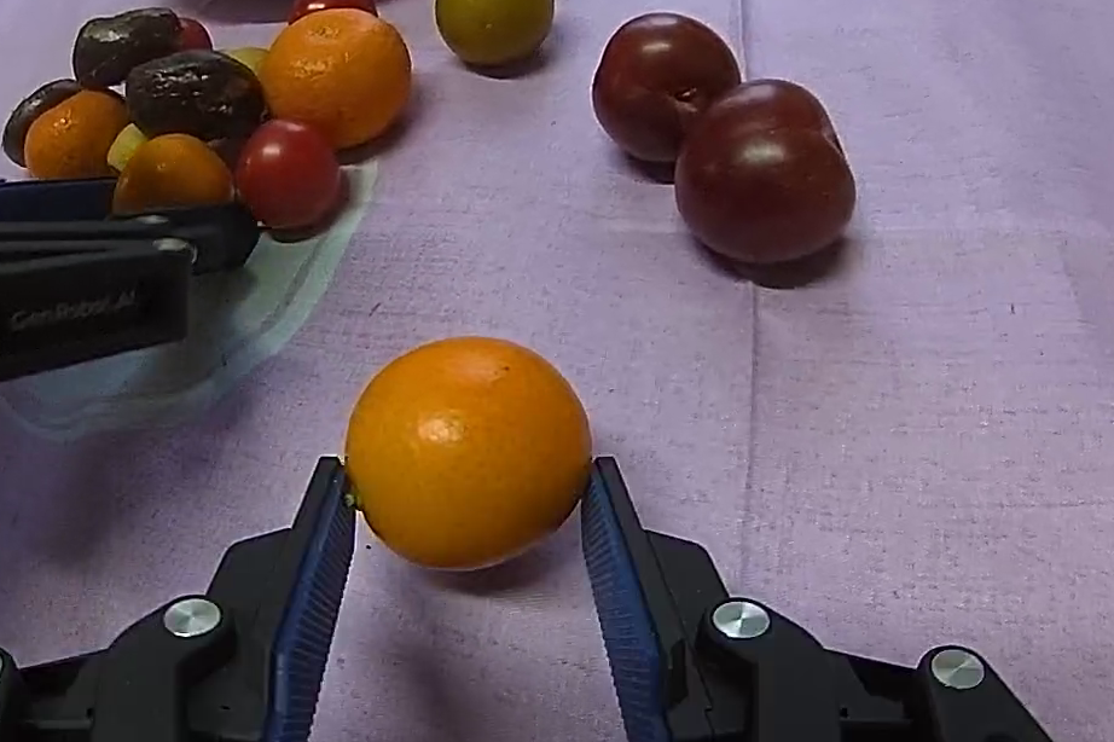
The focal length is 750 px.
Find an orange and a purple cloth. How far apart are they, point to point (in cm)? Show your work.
Orange: at (468, 446), depth ~ 10.3 cm
Purple cloth: at (1092, 413), depth ~ 11.5 cm
Offset across the image ~ 13.2 cm
Depth offset = 11.5 - 10.3 = 1.2 cm
Straight-line distance = sqrt(offset across the image**2 + depth offset**2) = sqrt(13.2**2 + 1.2**2) = 13.3 cm
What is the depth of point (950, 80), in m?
0.183
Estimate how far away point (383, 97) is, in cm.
21.1
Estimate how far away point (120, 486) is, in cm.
16.4
